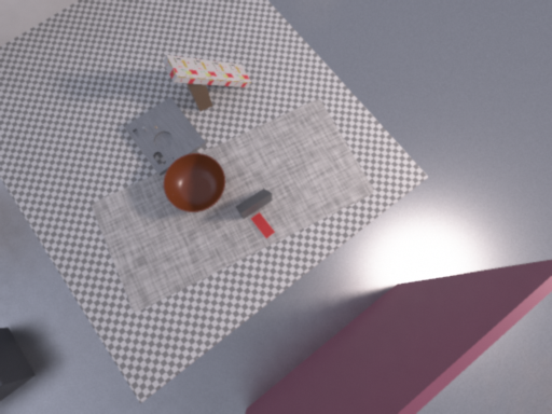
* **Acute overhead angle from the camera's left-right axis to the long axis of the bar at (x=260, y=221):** 52 degrees
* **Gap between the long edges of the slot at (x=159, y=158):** 22 millimeters
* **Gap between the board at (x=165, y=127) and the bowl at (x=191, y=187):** 29 millimeters
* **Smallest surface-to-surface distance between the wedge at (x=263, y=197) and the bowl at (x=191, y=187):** 48 millimeters
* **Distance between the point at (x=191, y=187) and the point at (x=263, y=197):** 201 millimeters
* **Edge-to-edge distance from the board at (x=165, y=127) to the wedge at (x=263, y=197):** 184 millimeters
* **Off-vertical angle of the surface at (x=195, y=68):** 49 degrees
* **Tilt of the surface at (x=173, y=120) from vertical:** 90 degrees
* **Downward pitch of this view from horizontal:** 76 degrees
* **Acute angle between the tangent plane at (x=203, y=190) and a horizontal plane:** 0 degrees
